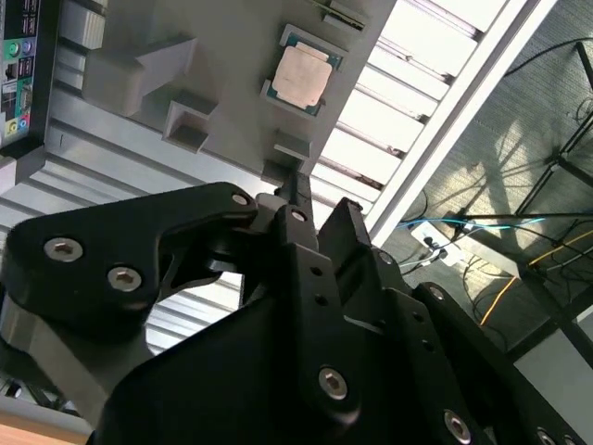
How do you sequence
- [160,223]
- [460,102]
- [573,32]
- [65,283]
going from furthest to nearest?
[573,32]
[460,102]
[160,223]
[65,283]

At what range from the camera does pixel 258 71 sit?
32.4cm

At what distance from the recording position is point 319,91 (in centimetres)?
31.7

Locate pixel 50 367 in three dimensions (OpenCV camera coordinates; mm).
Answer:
(-43, 26, 63)

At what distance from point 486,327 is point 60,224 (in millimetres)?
1871

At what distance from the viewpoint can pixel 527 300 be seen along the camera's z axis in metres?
1.542

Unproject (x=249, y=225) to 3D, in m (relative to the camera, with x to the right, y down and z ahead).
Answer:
(-0.013, 0.002, 0.109)

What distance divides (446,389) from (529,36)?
34.8 cm

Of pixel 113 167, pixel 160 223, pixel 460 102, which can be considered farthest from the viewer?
pixel 113 167

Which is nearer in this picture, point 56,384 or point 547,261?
point 56,384

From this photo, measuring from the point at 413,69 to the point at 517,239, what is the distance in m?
1.287

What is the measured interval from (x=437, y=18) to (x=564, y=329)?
124.4cm

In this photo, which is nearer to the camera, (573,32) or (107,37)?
(107,37)

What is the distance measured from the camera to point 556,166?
3.964ft

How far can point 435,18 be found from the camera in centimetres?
30.5

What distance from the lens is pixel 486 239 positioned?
1.365m

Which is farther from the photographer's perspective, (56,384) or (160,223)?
(160,223)

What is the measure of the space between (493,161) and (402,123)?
1.063 metres

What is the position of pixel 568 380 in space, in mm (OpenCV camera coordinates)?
(1089, 637, 1445)

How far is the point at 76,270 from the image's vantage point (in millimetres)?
64

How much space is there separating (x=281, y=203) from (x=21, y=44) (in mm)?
301

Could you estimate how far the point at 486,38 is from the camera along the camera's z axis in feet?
1.016

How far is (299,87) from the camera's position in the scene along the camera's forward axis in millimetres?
316
